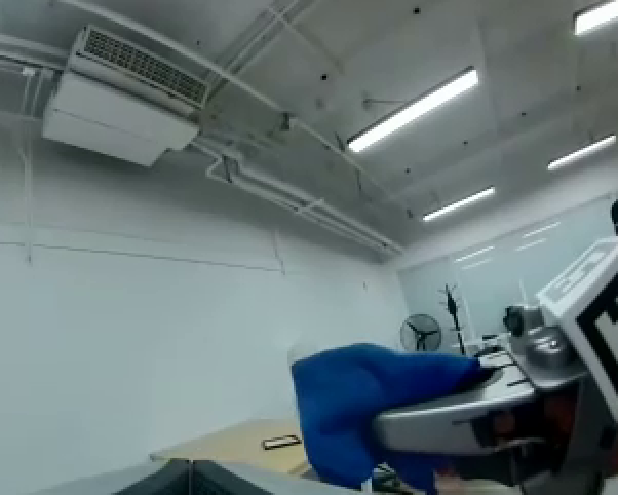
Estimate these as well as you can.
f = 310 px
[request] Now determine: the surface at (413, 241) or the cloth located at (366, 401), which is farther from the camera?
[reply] The surface at (413, 241).
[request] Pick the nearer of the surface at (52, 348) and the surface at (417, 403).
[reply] The surface at (417, 403).
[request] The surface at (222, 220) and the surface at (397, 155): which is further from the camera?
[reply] The surface at (397, 155).
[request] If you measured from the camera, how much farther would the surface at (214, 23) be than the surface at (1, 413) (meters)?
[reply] ~1.14m.
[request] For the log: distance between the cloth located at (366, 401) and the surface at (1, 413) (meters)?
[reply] ~1.75m.
